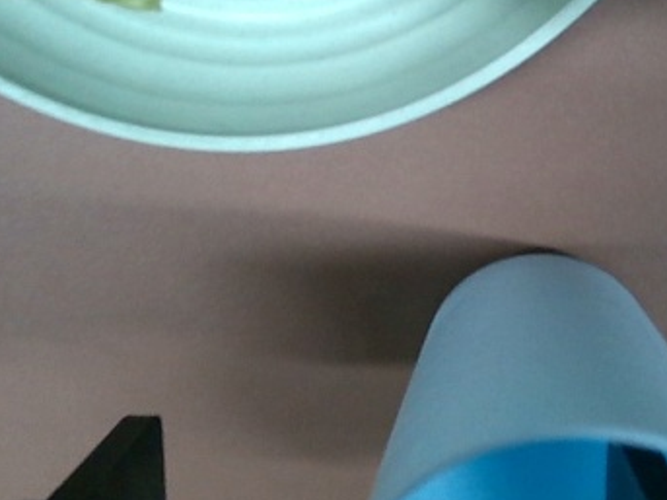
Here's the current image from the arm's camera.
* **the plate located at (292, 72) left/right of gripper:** Left.
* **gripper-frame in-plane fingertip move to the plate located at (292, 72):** 21 millimetres left, then 85 millimetres up.
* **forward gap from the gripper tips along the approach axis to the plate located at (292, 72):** 8 millimetres.
